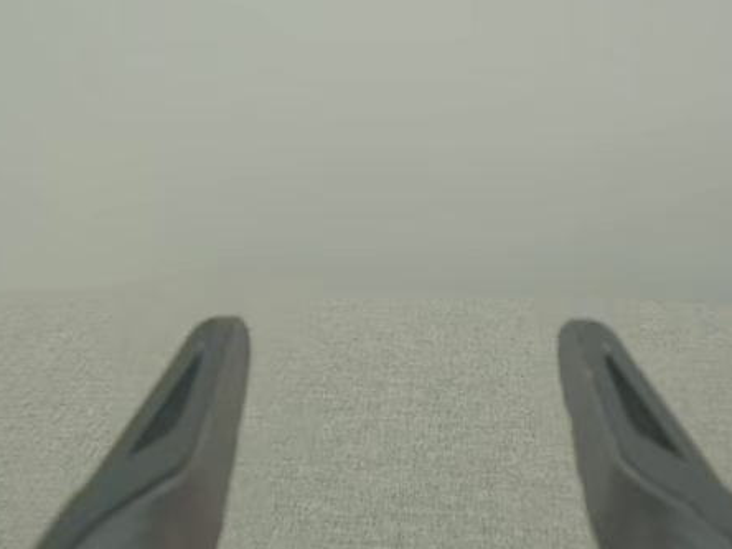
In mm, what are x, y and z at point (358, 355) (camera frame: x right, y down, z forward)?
(-3, 38, 377)

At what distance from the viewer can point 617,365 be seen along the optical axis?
0.090m

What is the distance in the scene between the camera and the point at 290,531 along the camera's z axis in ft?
0.889

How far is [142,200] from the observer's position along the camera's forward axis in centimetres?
75.8

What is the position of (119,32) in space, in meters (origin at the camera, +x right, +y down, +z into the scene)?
(-0.203, -0.202, 0.690)

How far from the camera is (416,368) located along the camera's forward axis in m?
0.361

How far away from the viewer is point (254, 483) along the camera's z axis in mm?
295

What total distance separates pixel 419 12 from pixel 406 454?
1.430ft

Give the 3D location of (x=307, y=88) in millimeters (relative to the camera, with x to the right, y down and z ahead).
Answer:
(-47, -156, 683)

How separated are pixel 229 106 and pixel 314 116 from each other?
2.88 inches

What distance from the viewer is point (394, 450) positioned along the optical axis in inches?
12.00

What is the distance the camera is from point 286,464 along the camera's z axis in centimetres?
30.2

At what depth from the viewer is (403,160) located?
695 mm

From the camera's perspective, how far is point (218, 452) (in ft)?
0.292
